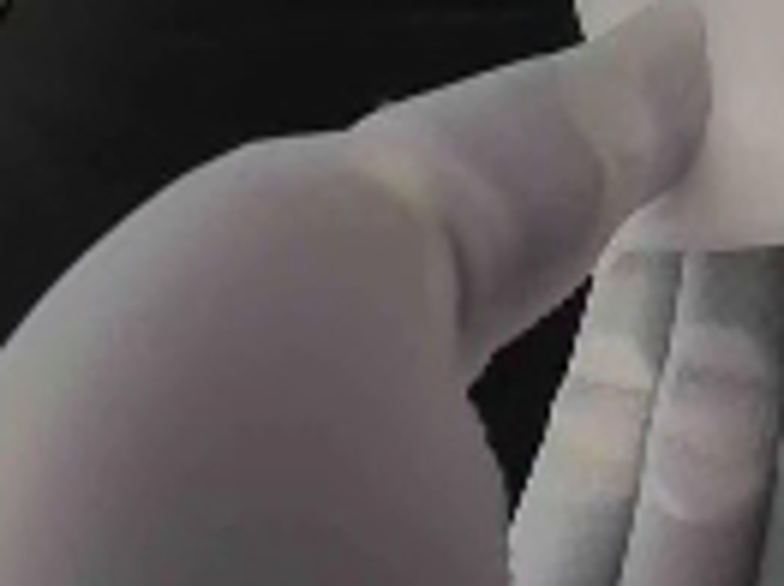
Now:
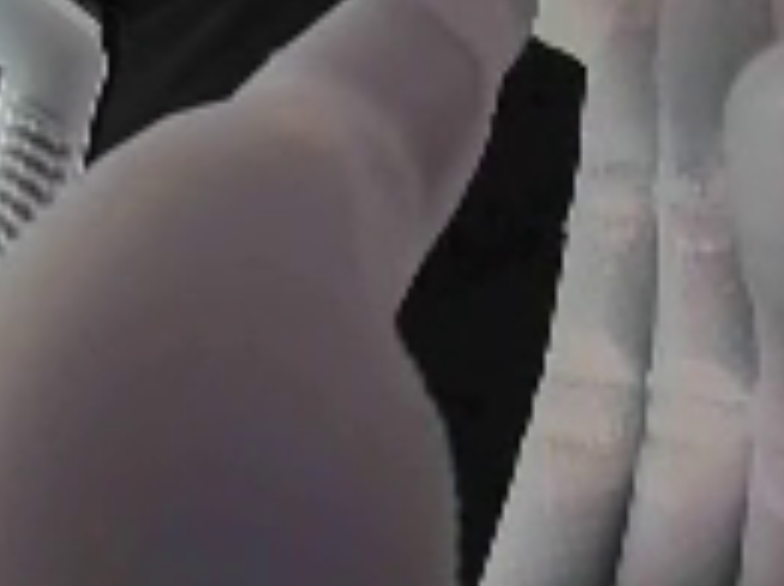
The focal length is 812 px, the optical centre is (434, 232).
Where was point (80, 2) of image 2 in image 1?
out of view
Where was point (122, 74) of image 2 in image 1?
out of view
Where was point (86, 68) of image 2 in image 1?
out of view
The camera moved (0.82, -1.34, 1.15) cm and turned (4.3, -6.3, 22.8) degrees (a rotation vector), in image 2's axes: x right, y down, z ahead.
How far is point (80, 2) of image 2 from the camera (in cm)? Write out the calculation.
In image 1: out of view, so can't triangulate
Depth by eye ~ 151.1 cm
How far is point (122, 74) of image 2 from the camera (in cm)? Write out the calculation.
In image 1: out of view, so can't triangulate
Depth by eye ~ 146.2 cm
